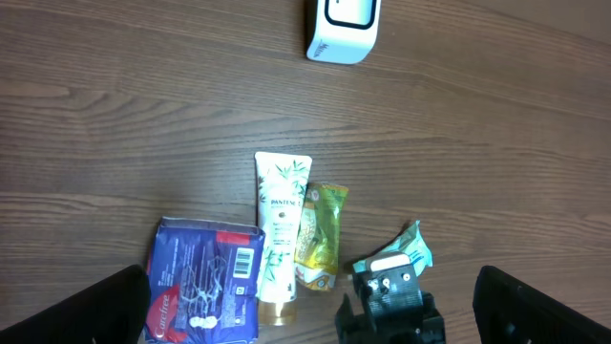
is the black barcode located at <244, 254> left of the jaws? yes
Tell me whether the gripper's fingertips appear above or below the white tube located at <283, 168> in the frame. below
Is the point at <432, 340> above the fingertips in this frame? no
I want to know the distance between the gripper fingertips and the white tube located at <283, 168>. about 32.3 centimeters
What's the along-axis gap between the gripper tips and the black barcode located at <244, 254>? about 20.5 centimeters
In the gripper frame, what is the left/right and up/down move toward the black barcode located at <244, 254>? 7.1 centimeters left / 16.7 centimeters down
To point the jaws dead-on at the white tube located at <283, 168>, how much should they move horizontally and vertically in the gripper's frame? 3.2 centimeters left / 10.5 centimeters down
